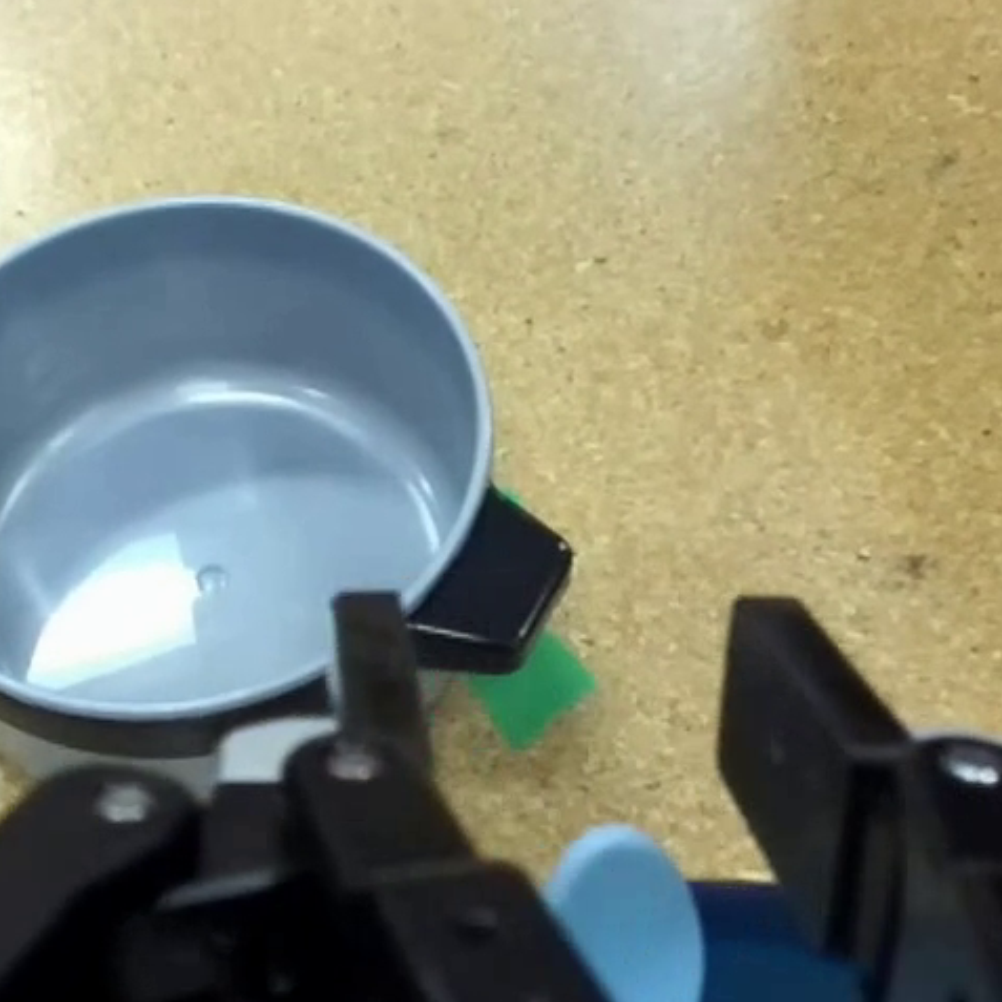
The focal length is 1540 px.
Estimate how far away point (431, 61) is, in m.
0.44
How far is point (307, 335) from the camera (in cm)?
35.4
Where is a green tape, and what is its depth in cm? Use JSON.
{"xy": [519, 713], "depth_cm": 32.2}
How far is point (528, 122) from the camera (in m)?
0.42
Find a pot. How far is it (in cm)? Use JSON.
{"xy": [175, 440], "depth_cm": 36.4}
